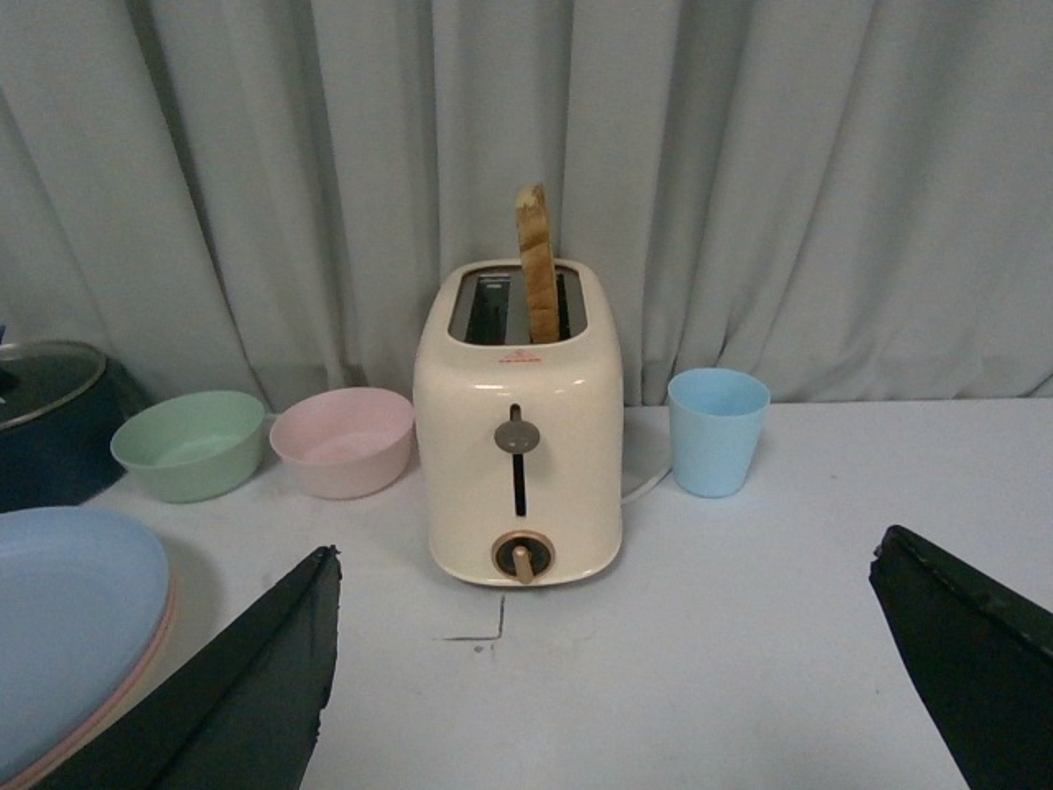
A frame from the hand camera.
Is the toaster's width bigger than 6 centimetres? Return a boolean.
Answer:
true
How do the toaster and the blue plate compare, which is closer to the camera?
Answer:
the toaster
